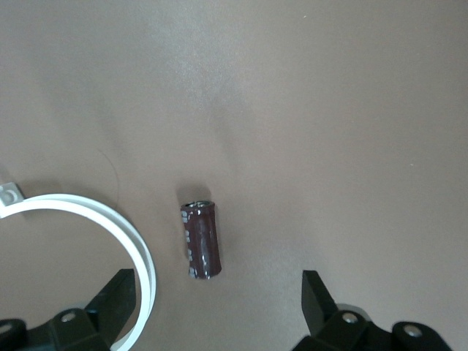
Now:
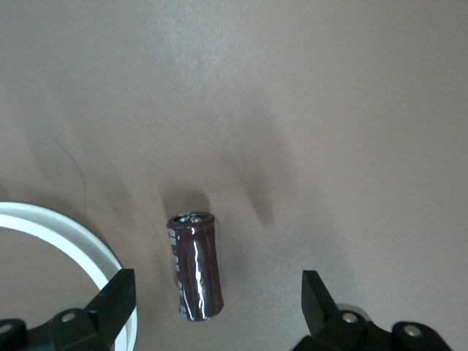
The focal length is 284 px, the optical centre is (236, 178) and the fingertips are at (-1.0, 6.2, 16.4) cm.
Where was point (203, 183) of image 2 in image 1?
[206, 179]
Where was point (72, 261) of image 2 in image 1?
[111, 235]
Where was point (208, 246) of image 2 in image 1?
[210, 224]
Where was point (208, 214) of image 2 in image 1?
[209, 202]
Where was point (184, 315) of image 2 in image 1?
[193, 275]
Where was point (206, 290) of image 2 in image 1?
[208, 257]
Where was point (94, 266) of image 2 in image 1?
[127, 239]
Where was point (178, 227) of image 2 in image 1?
[189, 210]
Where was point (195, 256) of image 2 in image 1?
[201, 231]
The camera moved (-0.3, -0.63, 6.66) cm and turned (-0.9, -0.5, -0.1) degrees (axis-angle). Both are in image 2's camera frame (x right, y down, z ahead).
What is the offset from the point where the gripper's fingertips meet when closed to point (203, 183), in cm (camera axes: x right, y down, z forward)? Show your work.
In image 1: (206, 179)
Lens distortion: small
Without the rotation = (206, 179) rotated by (0.9, 0.5, 0.1) degrees = (209, 174)
Parallax in y = 174 - 183 = -9 px, too small to triangulate
Estimated depth ≈ 18.8 cm
Right of the camera = (x - centre x) * depth / focal length = (203 - 236) * 18.8 / 284 = -2.2 cm
Down from the camera = (y - centre y) * depth / focal length = (183 - 178) * 18.8 / 284 = 0.3 cm
Offset = (right, down, depth) - fingertips = (-2.2, 0.3, 18.8) - (-1.0, 6.2, 16.4) = (-1.2, -5.9, 2.4) cm
Between the fingers? no
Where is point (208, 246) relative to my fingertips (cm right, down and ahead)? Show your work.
In image 1: (210, 224)
Lens distortion: small
Without the rotation = (210, 224) rotated by (0.9, 0.5, 0.1) degrees = (212, 219)
Parallax in y = 219 - 246 = -27 px
Pixels from centre = 219 - 178 = 41 px
Depth = (focal length * move down - pixels from centre * move ahead) / parallax = (284 * (-0.63) - 41 * 6.66) / (-27) = (-178.92 - 273.06) / (-27) = -451.98 / (-27) = 16.7 cm
Right of the camera = (x - centre x) * depth / focal length = (208 - 236) * 16.7 / 284 = -1.6 cm
Down from the camera = (y - centre y) * depth / focal length = (246 - 178) * 16.7 / 284 = 4.0 cm
Offset = (right, down, depth) - fingertips = (-1.6, 4.0, 16.7) - (-1.0, 6.2, 16.4) = (-0.6, -2.2, 0.3) cm
Between the fingers? no
